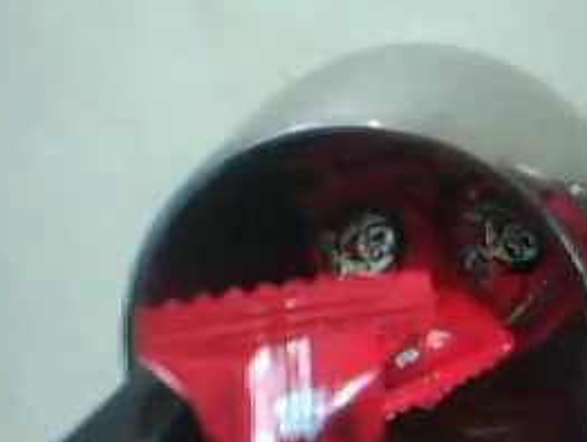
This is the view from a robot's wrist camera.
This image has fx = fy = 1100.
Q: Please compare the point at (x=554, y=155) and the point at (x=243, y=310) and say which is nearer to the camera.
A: It looks like the point at (x=243, y=310) is nearer.
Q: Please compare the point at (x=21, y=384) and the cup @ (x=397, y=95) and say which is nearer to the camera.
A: It looks like the cup @ (x=397, y=95) is nearer.
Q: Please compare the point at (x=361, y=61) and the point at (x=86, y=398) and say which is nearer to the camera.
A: It looks like the point at (x=361, y=61) is nearer.
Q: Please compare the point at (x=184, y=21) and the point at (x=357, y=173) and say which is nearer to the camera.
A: It looks like the point at (x=357, y=173) is nearer.
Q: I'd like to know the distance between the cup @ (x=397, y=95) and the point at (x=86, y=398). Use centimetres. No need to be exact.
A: Straight line: 13 centimeters.
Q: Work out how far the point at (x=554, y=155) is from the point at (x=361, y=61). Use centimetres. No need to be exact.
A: The distance is about 5 centimeters.
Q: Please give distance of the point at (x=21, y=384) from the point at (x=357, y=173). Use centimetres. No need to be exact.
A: Somewhere around 11 centimeters.
